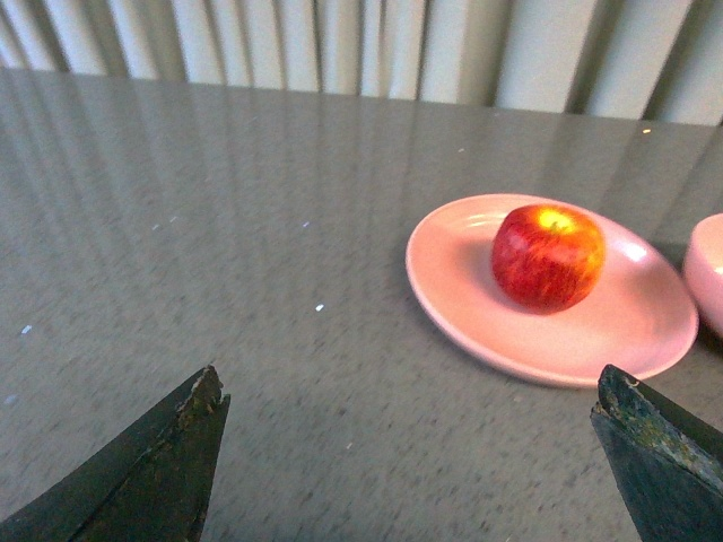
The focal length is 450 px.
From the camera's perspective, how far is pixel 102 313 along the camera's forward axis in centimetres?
30.6

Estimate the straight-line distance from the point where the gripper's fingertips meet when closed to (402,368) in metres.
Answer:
0.183

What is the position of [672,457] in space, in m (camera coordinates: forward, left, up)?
(0.077, -0.054, -0.031)

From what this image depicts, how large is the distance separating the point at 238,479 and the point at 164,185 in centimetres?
31.3

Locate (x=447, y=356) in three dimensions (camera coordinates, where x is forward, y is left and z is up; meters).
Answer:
(0.289, -0.056, -0.051)

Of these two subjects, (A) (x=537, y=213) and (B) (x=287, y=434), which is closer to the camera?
(B) (x=287, y=434)

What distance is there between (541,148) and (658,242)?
19.4 cm

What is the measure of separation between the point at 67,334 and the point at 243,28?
1.608 ft

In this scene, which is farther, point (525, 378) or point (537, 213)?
point (537, 213)

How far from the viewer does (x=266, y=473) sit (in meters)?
0.227

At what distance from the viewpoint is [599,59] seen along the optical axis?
1.994ft

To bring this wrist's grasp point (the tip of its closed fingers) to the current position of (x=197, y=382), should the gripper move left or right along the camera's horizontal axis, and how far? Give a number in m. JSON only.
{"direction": "left", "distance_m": 0.041}

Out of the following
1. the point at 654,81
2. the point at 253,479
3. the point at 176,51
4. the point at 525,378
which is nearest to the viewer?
the point at 253,479

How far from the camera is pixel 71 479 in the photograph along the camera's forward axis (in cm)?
6.6

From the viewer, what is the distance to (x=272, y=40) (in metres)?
0.606

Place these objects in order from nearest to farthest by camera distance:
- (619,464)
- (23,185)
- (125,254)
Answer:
(619,464) → (125,254) → (23,185)

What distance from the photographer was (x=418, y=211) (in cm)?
42.1

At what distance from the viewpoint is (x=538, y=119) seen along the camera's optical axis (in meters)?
0.614

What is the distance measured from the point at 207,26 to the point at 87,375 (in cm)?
52.6

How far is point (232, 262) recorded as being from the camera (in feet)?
1.157

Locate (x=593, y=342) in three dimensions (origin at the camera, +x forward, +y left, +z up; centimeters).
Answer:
(29.9, -15.5, -4.4)

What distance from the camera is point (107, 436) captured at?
0.238 meters

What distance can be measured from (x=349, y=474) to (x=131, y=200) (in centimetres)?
32.6

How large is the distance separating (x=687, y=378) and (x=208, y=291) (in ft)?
1.070

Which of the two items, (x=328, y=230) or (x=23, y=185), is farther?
(x=23, y=185)

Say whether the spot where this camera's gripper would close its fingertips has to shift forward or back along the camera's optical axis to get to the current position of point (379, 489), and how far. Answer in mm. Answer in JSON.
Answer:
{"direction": "forward", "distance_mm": 122}

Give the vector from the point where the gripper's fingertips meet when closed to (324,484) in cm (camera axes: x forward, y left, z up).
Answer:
(12.2, 2.7, -8.2)
